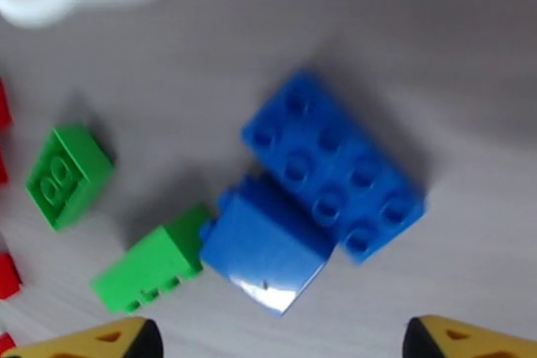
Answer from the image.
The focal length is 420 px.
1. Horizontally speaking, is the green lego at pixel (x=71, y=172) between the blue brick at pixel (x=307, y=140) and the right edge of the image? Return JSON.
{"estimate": "no"}
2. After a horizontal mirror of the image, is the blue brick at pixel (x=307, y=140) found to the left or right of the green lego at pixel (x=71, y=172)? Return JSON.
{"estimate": "left"}
